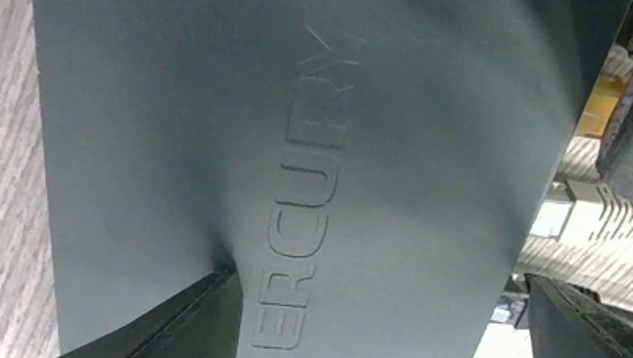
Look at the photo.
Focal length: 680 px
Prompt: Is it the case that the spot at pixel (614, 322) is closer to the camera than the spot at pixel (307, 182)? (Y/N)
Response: Y

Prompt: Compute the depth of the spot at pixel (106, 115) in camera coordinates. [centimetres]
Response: 13.1

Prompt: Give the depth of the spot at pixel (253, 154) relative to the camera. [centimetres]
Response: 13.4

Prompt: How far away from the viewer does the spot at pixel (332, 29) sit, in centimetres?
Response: 11.9

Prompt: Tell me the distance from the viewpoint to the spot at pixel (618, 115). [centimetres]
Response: 11.5

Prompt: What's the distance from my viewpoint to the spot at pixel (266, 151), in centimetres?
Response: 13.4

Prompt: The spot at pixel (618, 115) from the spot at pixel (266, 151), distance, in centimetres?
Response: 6.6

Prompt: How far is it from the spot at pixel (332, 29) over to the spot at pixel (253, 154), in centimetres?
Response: 3.0

